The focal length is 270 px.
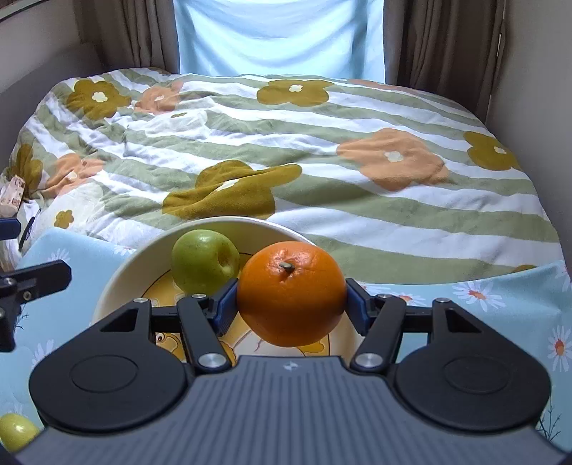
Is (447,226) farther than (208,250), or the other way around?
(447,226)

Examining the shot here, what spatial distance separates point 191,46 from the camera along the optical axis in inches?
47.95

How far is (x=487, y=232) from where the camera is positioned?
17.43 inches

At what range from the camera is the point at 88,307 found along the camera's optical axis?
0.200 m

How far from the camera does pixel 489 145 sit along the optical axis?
67.4 cm

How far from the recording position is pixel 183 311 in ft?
0.277

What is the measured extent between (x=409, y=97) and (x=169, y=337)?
3.346 feet

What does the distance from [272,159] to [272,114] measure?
234mm

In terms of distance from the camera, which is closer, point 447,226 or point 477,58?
point 447,226

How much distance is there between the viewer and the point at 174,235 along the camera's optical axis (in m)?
0.217

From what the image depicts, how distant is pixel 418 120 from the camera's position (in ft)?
2.547

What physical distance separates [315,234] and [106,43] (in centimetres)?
161.4

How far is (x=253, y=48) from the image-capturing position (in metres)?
1.198

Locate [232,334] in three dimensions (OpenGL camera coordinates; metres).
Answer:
(-0.043, -0.086, -0.184)

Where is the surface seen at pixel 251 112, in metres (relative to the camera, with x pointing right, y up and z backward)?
(-0.124, 0.350, -0.813)

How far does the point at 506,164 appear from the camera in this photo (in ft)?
1.924

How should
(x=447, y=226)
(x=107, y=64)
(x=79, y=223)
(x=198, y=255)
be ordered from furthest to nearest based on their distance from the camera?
1. (x=107, y=64)
2. (x=79, y=223)
3. (x=447, y=226)
4. (x=198, y=255)

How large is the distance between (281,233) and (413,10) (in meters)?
1.247

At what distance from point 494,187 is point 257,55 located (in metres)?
1.262

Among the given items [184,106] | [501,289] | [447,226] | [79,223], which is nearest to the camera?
[501,289]

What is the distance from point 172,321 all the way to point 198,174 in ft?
1.975

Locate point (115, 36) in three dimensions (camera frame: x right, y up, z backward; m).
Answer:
(-0.976, 1.033, -0.980)
